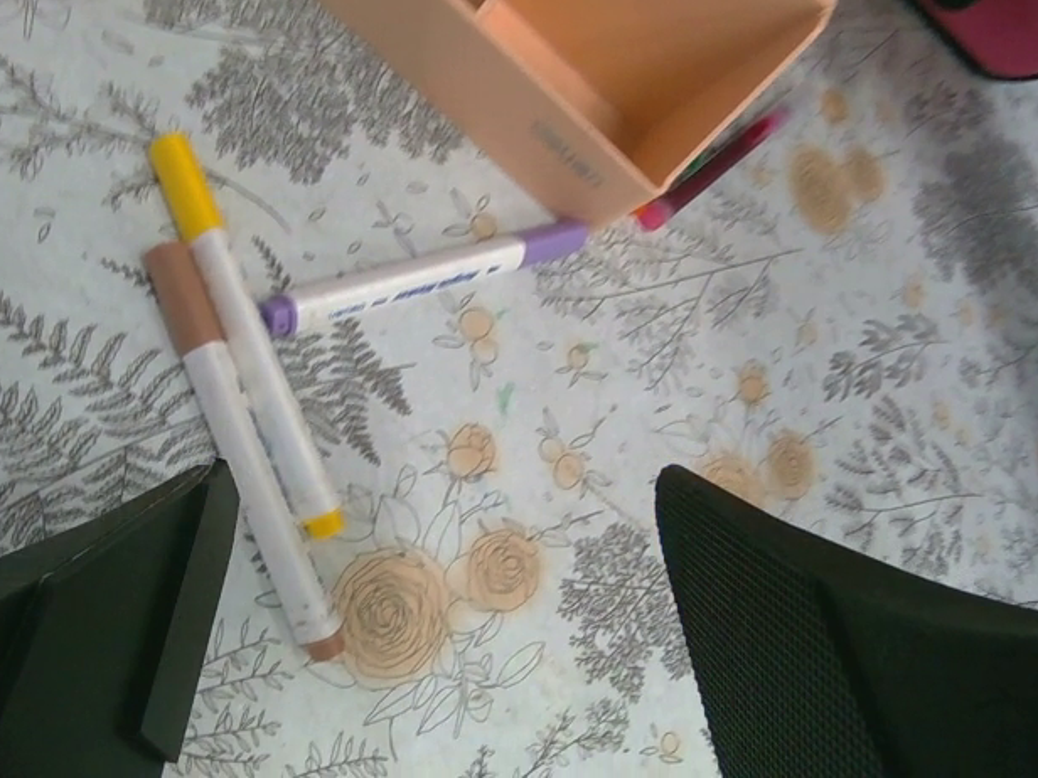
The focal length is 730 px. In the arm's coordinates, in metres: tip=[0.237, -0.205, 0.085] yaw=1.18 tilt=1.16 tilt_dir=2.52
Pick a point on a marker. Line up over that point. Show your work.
Marker: pixel (307, 484)
Spot straight below the gripper: (339, 494)
Error right in the picture ≈ -0.009 m
Error up in the picture ≈ 0.003 m
Picture right, in the arm's axes = (cos(yaw), sin(yaw)) = (cos(1.18), sin(1.18)) = (0.381, 0.925)
Picture up, in the arm's axes = (-sin(yaw), cos(yaw)) = (-0.925, 0.381)
Move = error right * picture right + error up * picture up = -0.009 * (0.381, 0.925) + 0.003 * (-0.925, 0.381) = (-0.006, -0.007) m
Target = tip + move = (0.237, -0.205) + (-0.006, -0.007) = (0.231, -0.212) m
Distance to move = sqrt((-0.006)^2 + (-0.007)^2) = 0.009 m
Lined up before the move (within 0.02 m)? 0.009 < 0.02, so yes
